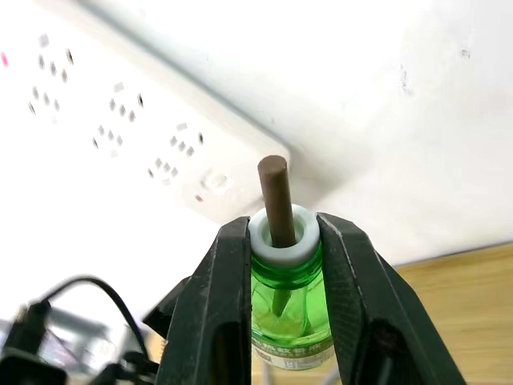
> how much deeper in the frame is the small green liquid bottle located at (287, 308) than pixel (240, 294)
3.1 cm
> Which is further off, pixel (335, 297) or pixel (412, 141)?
pixel (412, 141)
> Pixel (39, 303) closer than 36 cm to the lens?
yes
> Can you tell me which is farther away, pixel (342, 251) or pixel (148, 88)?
pixel (148, 88)
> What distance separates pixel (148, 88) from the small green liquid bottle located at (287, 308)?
14.6 cm
